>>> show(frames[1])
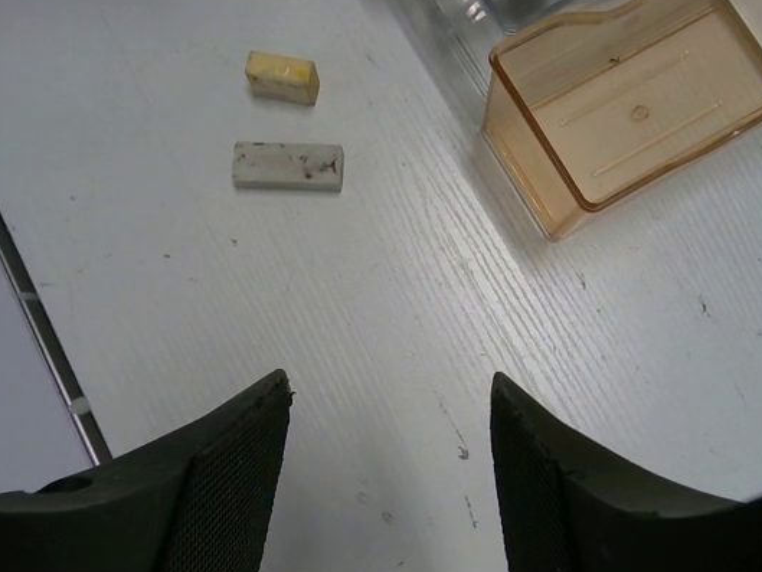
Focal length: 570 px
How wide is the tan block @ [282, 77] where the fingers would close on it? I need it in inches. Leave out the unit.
0.9

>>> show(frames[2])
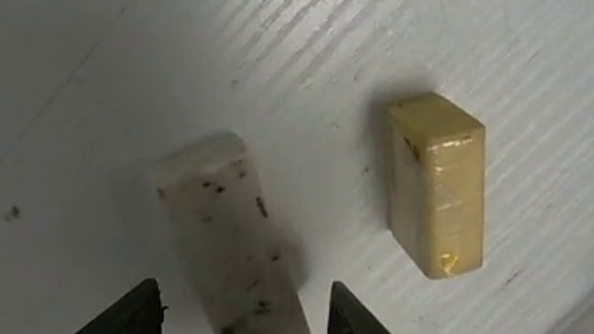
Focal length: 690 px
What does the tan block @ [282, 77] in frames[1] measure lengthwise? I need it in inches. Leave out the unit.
1.4

